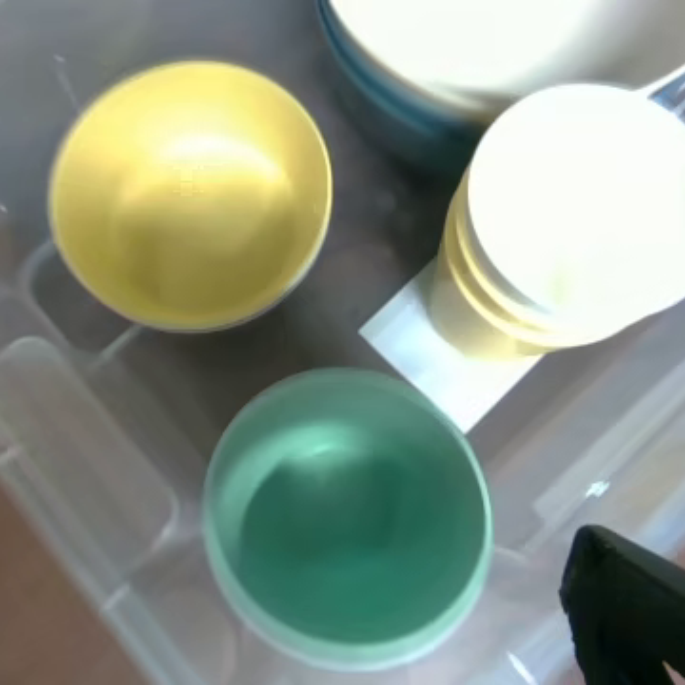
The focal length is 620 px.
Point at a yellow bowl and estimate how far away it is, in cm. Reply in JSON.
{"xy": [189, 183], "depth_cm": 30.6}
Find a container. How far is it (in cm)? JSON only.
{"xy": [645, 419], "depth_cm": 29.1}
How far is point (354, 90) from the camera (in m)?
0.292
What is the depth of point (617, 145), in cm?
18.8
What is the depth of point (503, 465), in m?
0.292
